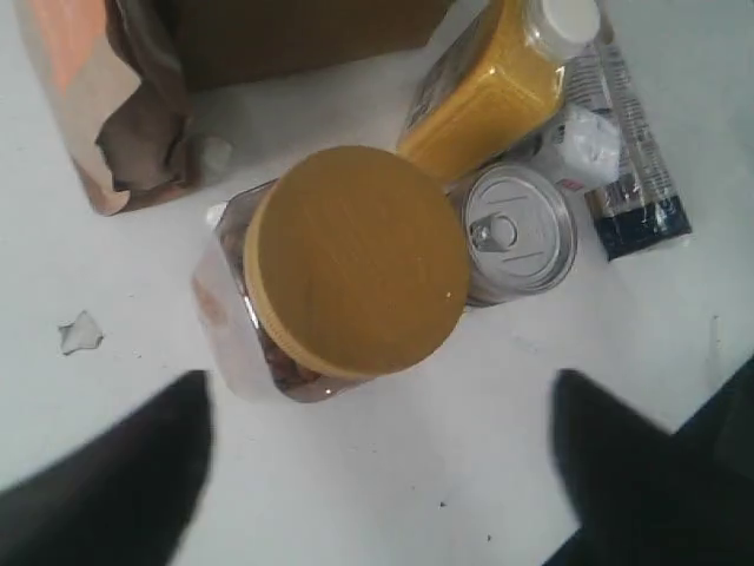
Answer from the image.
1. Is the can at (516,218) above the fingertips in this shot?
Yes.
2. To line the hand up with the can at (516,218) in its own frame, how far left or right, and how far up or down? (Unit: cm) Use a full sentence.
The alignment correction needed for the can at (516,218) in the gripper's own frame is 7.6 centimeters to the right and 2.0 centimeters down.
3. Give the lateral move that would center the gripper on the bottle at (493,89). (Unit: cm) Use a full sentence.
With respect to the gripper tips, the lateral displacement of the bottle at (493,89) is 6.5 centimeters to the right.
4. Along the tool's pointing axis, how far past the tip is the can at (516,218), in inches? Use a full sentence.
The forward offset of the can at (516,218) from the gripper's fingertips along the tool axis is 8.1 inches.
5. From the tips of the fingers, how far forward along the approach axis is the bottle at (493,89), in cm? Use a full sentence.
The approach depth from the fingertips to the bottle at (493,89) is about 24.2 centimeters.
